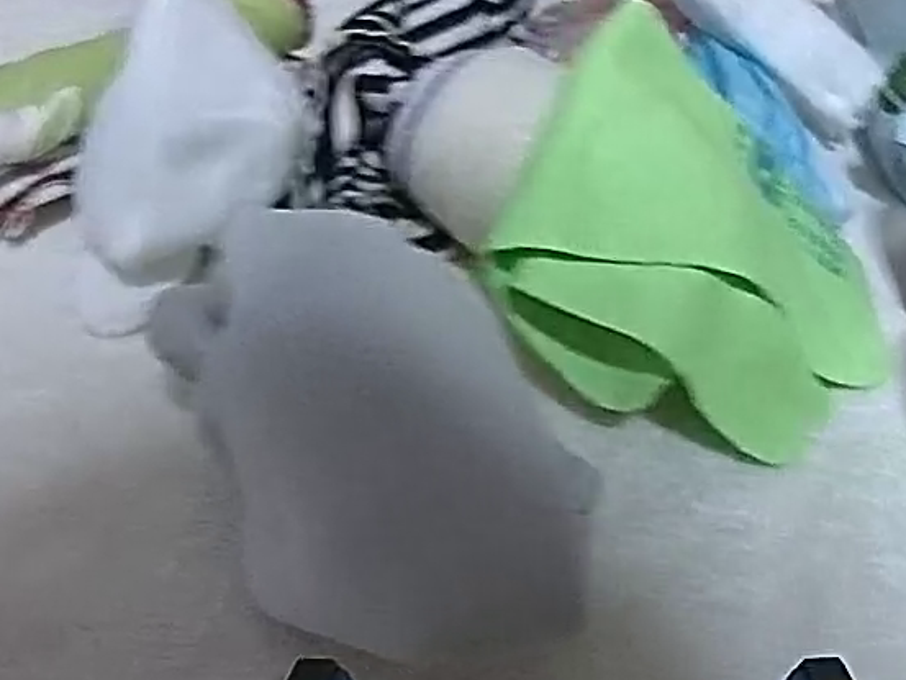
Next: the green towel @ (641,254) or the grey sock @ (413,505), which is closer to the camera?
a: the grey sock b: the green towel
a
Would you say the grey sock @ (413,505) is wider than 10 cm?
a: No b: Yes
a
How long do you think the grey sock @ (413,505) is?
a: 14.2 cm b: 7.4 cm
b
